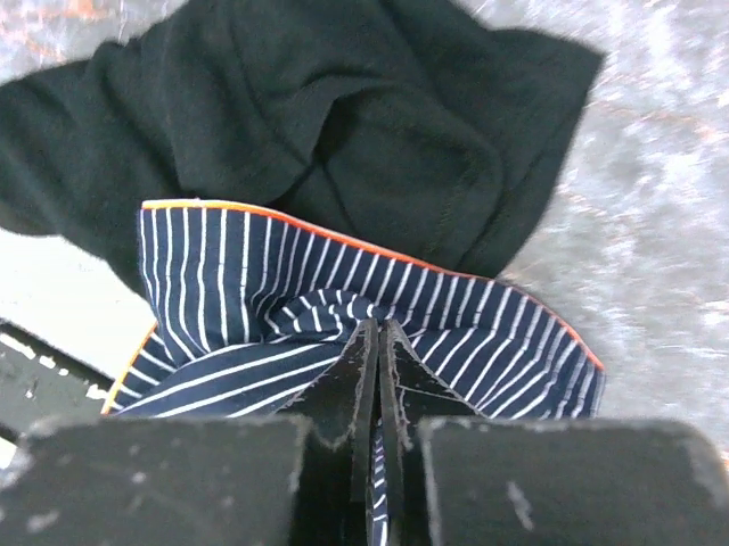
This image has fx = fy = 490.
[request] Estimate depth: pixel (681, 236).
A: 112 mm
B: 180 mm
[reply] B
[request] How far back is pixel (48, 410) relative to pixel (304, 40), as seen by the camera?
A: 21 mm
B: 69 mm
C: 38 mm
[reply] B
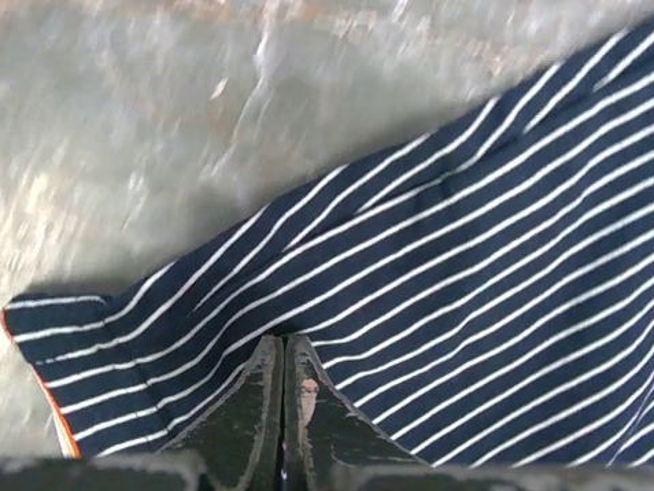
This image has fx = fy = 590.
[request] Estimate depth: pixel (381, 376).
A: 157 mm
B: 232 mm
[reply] A
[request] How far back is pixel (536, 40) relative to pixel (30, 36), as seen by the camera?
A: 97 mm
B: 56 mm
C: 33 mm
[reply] C
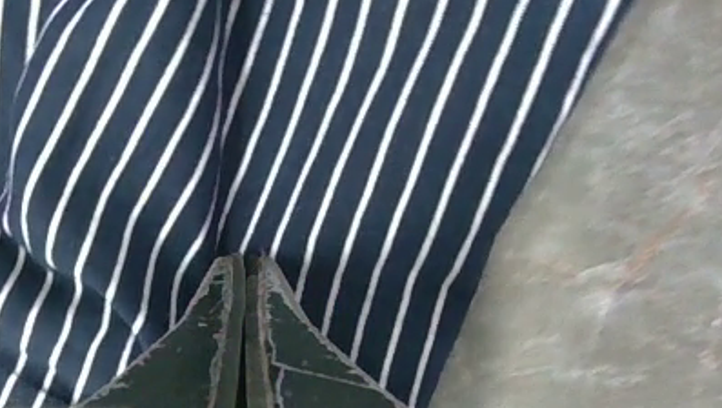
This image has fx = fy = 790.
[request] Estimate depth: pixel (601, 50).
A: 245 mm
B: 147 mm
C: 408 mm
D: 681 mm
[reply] B
